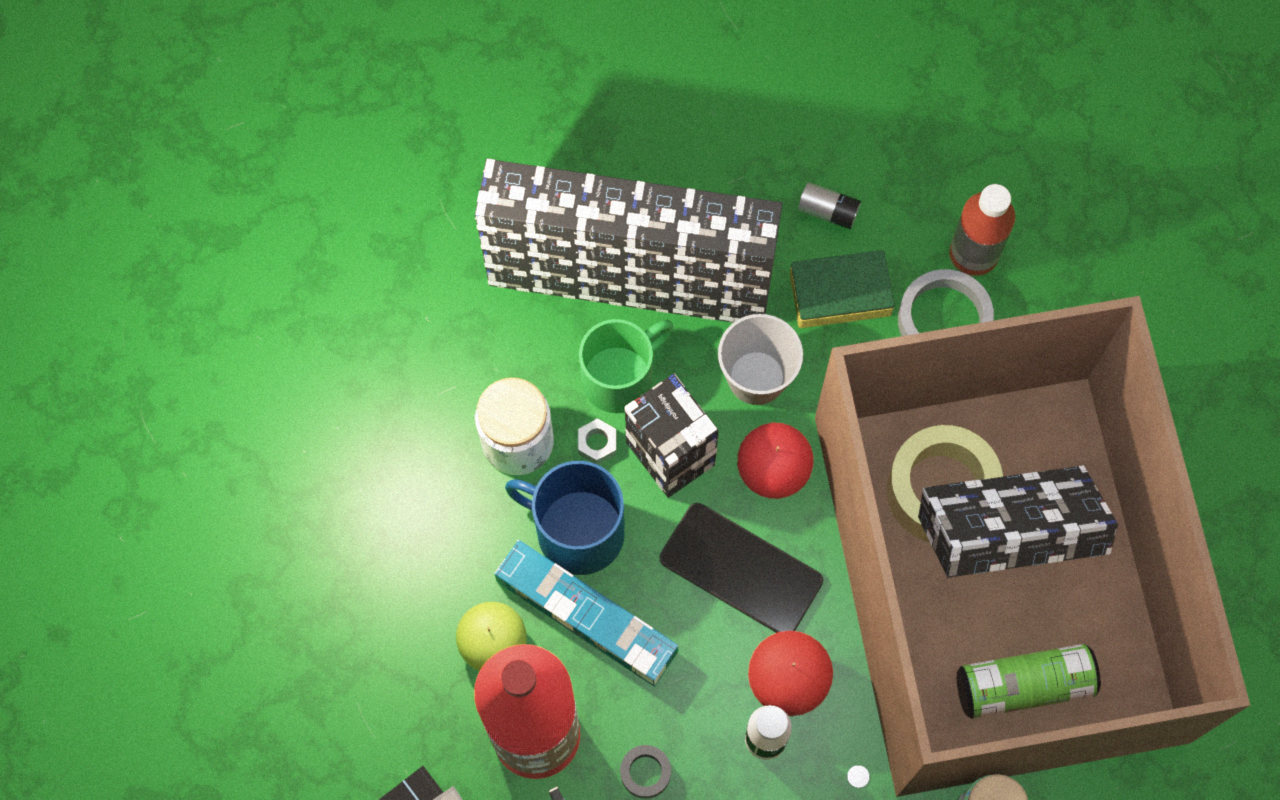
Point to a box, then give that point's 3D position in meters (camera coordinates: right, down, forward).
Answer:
(586, 613), at (-0.054, 0.214, 2.101)

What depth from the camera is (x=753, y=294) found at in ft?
7.048

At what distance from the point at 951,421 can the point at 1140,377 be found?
0.240 meters

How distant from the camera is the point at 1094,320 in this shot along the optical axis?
2028mm

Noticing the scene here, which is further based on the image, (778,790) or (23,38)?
(23,38)

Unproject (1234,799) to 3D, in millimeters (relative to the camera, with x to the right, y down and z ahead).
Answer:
(588, 395, 2078)

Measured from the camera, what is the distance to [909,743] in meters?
1.934

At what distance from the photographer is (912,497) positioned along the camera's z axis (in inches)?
83.57

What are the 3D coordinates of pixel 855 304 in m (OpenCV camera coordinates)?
(0.227, -0.101, 2.209)

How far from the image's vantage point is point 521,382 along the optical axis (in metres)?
2.101

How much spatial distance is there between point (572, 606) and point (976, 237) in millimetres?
561

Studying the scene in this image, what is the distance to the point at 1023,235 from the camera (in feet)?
7.436

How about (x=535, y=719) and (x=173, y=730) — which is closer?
(x=535, y=719)

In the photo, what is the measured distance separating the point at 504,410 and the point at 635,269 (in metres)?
0.199

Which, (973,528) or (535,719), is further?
(973,528)

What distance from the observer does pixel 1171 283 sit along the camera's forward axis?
224.9 centimetres

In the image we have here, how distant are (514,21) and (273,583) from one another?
685mm

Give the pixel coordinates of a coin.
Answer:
(858, 776)

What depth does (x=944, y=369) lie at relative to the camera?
209.1cm
